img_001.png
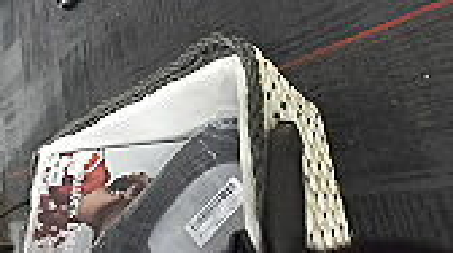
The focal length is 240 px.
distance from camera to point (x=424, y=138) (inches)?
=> Around 12.7 inches.
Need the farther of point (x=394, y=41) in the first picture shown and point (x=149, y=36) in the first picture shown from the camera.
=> Point (x=149, y=36) in the first picture shown is the more distant one.
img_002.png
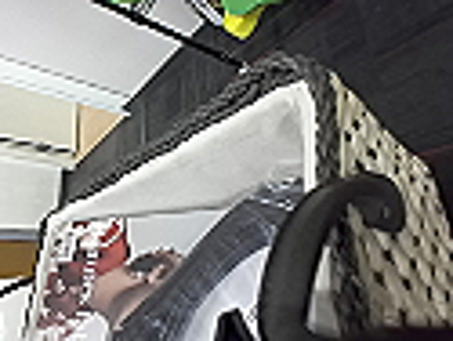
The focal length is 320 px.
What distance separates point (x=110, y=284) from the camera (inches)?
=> About 12.4 inches from the camera.
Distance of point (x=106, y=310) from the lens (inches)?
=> Point (x=106, y=310) sits about 12.2 inches away.
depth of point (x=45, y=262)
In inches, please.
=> Point (x=45, y=262) sits about 13.4 inches away.
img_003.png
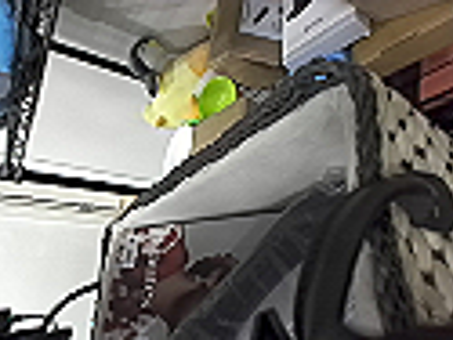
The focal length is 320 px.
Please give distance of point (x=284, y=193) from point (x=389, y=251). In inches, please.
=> Somewhere around 6.0 inches.
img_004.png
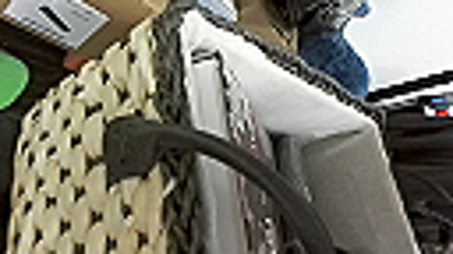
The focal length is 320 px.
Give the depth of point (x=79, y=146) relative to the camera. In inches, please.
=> Close to 8.1 inches.
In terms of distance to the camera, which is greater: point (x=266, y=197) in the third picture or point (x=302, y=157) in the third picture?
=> Point (x=266, y=197) in the third picture, I'd say.
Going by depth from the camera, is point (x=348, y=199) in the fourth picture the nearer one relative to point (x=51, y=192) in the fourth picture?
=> no
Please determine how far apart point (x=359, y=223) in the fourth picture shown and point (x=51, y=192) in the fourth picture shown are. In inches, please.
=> Straight line: 13.9 inches.
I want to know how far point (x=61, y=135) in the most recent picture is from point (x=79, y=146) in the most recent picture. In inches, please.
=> About 0.9 inches, straight-line.
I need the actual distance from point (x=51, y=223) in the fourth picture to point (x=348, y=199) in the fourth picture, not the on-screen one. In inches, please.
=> Somewhere around 13.4 inches.
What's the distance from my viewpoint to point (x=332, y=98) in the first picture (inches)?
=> 15.3 inches.
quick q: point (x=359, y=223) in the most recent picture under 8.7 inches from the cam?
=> no
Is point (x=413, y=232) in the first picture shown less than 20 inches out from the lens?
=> yes
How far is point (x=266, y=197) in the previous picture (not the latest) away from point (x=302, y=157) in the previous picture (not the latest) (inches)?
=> My estimate is 2.5 inches.
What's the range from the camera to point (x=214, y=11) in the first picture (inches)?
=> That's 20.4 inches.
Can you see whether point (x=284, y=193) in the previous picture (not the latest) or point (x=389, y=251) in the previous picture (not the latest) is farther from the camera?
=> Point (x=284, y=193) in the previous picture (not the latest), it's more distant.
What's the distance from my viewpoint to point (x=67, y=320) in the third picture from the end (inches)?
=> 12.4 inches from the camera.
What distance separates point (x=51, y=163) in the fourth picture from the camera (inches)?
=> Estimated at 8.5 inches.
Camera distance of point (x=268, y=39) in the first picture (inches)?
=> That's 17.8 inches.
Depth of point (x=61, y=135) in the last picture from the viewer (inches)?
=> That's 8.6 inches.
